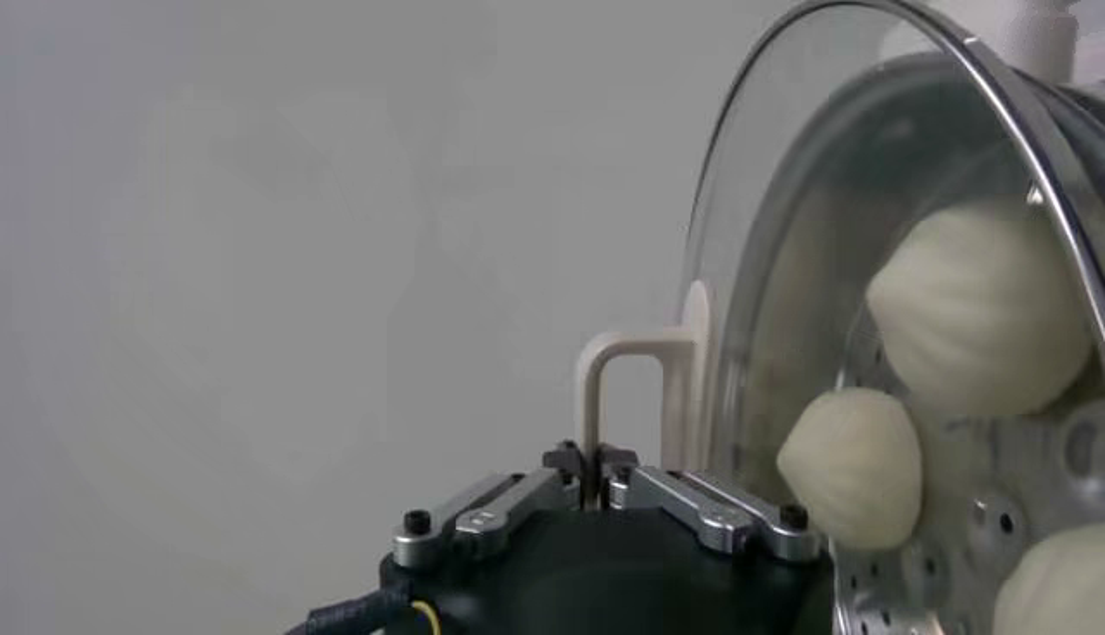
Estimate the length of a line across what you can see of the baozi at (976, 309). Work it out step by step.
Real span ≈ 7.3 cm
Opposite edges: (942, 212), (1015, 415)
Span in the image = √((1015 − 942)² + (415 − 212)²) = 216 px
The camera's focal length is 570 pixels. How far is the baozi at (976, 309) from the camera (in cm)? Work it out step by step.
Depth = focal length × real span ÷ span in the image = 570 × 7.3 ÷ 216 = 19.3 cm
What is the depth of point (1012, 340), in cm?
17.6
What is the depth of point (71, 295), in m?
0.563
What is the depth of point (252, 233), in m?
0.551
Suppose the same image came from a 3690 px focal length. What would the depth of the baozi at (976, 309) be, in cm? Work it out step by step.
Depth = focal length × real span ÷ span in the image = 3690 × 7.3 ÷ 216 = 124.7 cm
